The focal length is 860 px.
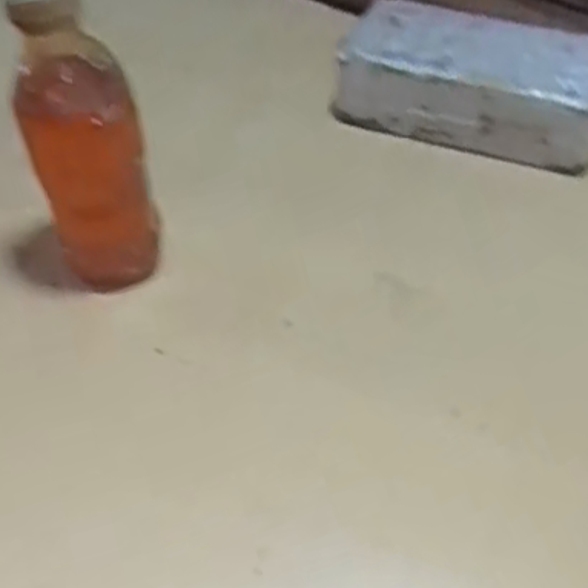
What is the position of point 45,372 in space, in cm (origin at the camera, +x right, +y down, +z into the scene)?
(-16.3, 5.1, 56.5)

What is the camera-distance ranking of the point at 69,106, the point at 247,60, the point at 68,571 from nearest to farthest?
the point at 68,571 → the point at 69,106 → the point at 247,60

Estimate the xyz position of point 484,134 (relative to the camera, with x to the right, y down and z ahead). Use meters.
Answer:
(0.143, -0.120, 0.657)

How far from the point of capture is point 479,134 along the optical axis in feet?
2.152

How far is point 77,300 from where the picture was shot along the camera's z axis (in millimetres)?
591

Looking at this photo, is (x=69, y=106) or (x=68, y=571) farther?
(x=69, y=106)

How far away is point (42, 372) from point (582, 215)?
15.60 inches

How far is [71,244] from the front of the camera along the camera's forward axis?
0.578 meters

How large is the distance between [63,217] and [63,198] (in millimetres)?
19

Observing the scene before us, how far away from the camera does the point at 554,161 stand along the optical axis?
654 mm

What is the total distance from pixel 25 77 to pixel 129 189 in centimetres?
8.8

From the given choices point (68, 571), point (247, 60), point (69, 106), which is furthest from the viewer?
point (247, 60)

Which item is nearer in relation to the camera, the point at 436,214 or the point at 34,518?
the point at 34,518

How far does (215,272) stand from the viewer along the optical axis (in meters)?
0.572

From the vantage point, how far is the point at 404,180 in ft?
2.107

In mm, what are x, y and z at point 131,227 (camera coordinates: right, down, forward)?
(-107, -43, 573)

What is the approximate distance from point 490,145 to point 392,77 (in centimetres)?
9.0

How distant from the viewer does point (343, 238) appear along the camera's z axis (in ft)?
1.979

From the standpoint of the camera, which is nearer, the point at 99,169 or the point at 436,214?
the point at 99,169

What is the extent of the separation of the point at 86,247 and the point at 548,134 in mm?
347

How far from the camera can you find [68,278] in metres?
0.601

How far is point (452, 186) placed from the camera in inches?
25.30

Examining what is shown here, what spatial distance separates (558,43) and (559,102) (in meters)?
0.064
